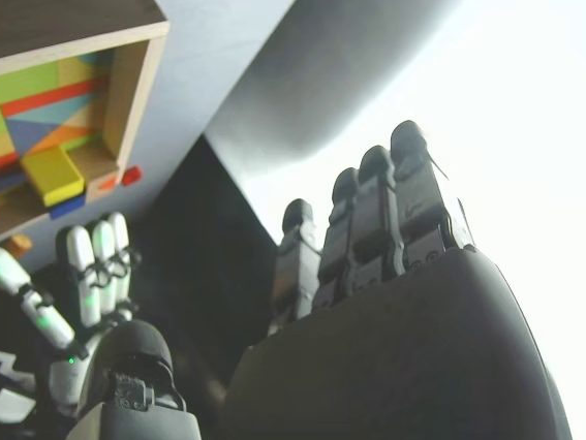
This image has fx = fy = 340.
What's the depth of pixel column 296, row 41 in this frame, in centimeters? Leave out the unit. 45.1
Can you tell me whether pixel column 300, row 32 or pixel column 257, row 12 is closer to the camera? pixel column 257, row 12
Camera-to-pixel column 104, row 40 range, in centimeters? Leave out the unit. 14.6
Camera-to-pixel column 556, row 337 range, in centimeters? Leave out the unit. 43.9
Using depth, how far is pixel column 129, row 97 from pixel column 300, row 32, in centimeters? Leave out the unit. 29.9
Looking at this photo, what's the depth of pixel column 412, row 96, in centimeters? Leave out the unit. 40.4
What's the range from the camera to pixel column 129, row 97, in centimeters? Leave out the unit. 21.3
